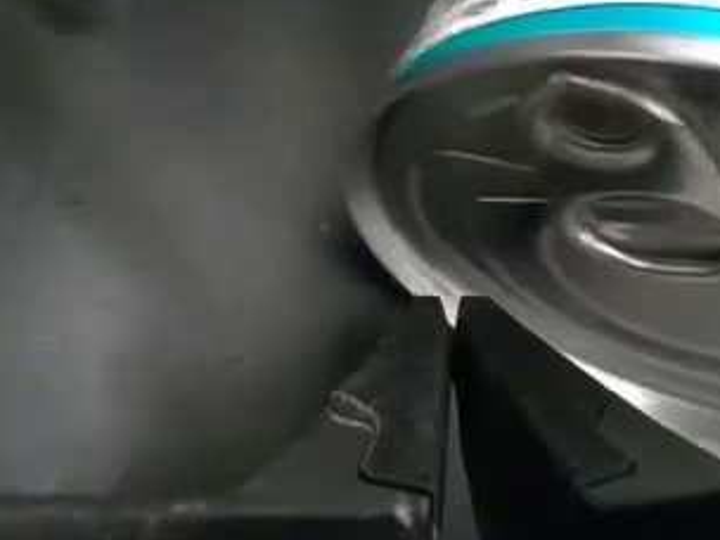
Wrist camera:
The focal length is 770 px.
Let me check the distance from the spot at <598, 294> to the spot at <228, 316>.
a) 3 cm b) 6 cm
b)
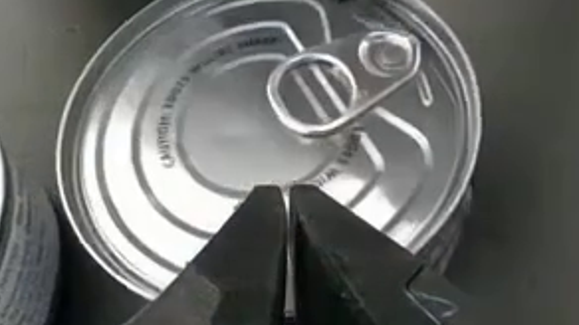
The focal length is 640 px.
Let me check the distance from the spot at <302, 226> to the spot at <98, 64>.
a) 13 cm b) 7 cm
b)
